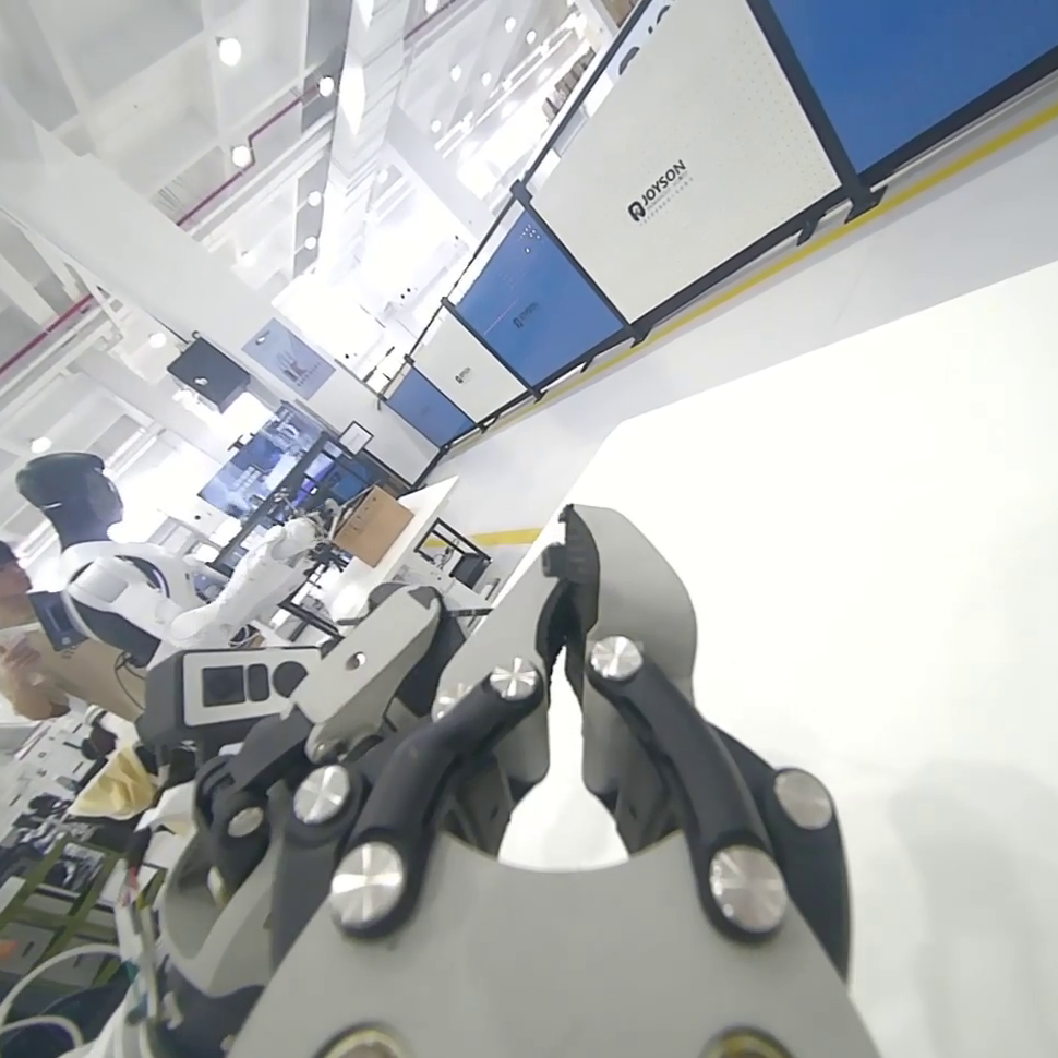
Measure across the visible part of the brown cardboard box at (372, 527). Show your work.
Real size ≈ 24.0 cm
Edge pixels: (352, 555), (394, 498)
Size in the image = √((394 − 352)² + (555 − 498)²) = 71 px
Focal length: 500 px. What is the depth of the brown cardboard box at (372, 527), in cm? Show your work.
Distance from the camera = focal length × real size / size in the image = 500 × 24.0 / 71 = 169.0 cm
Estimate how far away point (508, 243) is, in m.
2.939
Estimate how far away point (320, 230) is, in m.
4.762
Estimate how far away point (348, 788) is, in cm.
7.4
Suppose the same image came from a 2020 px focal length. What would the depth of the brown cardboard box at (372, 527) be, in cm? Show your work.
Distance from the camera = focal length × real size / size in the image = 2020 × 24.0 / 71 = 682.8 cm
